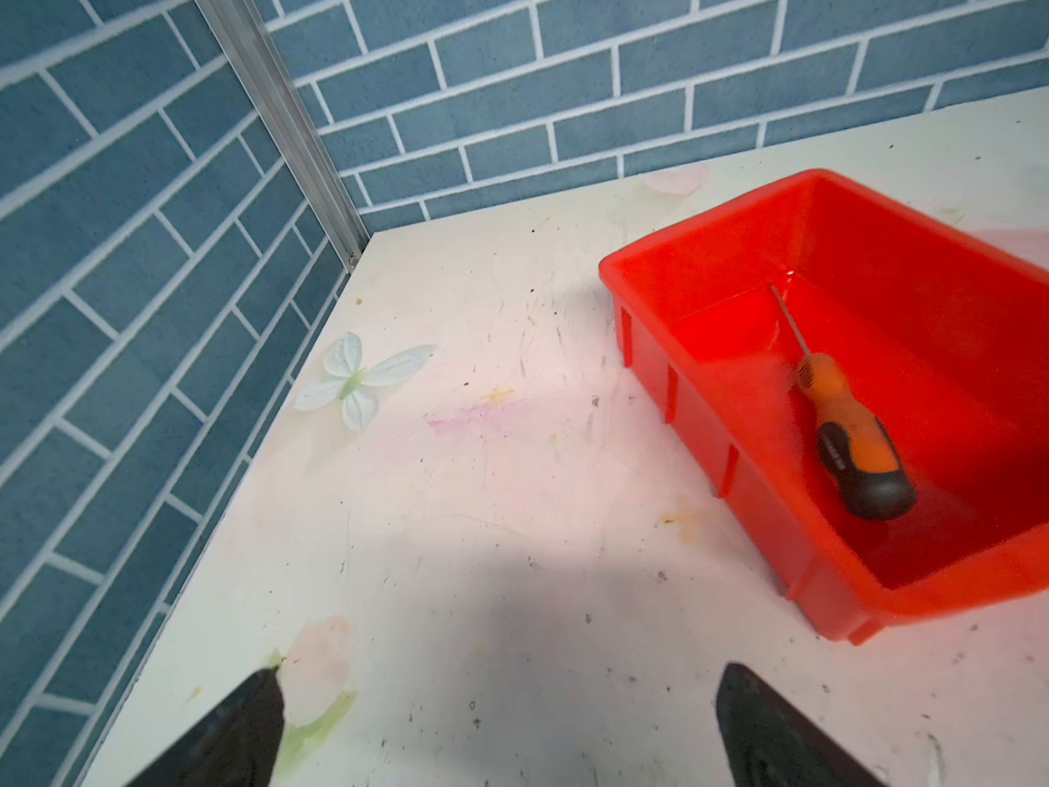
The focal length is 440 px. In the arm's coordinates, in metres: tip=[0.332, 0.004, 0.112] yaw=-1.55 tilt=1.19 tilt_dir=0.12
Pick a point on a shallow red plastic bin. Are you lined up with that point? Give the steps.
Shallow red plastic bin: pixel (1006, 326)
Spot straight below the gripper: (561, 743)
Offset right in the image ≈ 0.203 m
Offset up in the image ≈ 0.120 m
Image right, in the arm's axes = (cos(yaw), sin(yaw)) = (cos(-1.55), sin(-1.55)) = (0.021, -1.000)
Image up, in the arm's axes = (-sin(yaw), cos(yaw)) = (1.000, 0.021)
Move = offset right * image right + offset up * image up = 0.203 * (0.021, -1.000) + 0.120 * (1.000, 0.021) = (0.124, -0.200) m
New position = tip + move = (0.332, 0.004) + (0.124, -0.200) = (0.456, -0.196) m
Distance to move = sqrt(0.124^2 + (-0.200)^2) = 0.235 m
Lined up (within 0.02 m)? 0.235 >= 0.02, so no
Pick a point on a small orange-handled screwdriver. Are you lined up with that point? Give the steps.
Small orange-handled screwdriver: pixel (850, 437)
Spot straight below the gripper: (561, 743)
Offset right in the image ≈ 0.137 m
Offset up in the image ≈ 0.091 m
Image right, in the arm's axes = (cos(yaw), sin(yaw)) = (cos(-1.55), sin(-1.55)) = (0.021, -1.000)
Image up, in the arm's axes = (-sin(yaw), cos(yaw)) = (1.000, 0.021)
Move = offset right * image right + offset up * image up = 0.137 * (0.021, -1.000) + 0.091 * (1.000, 0.021) = (0.094, -0.135) m
New position = tip + move = (0.332, 0.004) + (0.094, -0.135) = (0.426, -0.131) m
Distance to move = sqrt(0.094^2 + (-0.135)^2) = 0.165 m
Lined up (within 0.02 m)? 0.165 >= 0.02, so no
